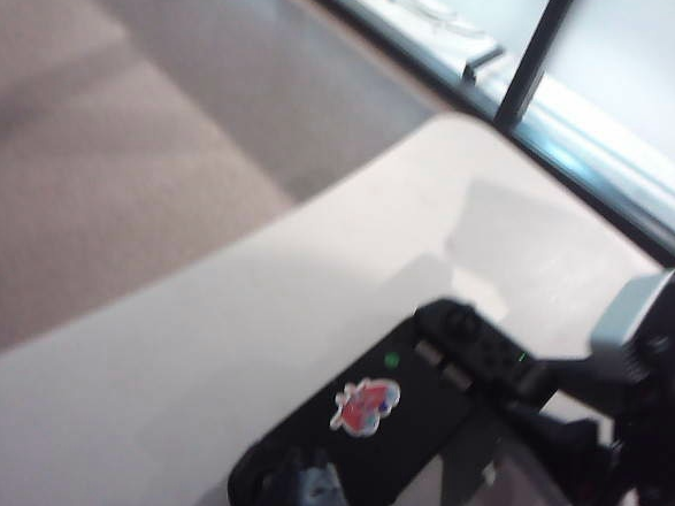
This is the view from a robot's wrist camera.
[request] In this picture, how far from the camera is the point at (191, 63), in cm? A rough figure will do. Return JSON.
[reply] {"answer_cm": 169}
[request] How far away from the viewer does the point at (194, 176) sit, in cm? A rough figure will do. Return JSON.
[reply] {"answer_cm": 141}
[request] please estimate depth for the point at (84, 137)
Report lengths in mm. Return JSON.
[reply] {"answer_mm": 1435}
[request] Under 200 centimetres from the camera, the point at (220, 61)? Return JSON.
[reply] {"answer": true}
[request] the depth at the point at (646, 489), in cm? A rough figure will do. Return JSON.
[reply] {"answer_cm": 28}
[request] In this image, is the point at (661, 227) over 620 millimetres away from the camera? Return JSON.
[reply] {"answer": true}
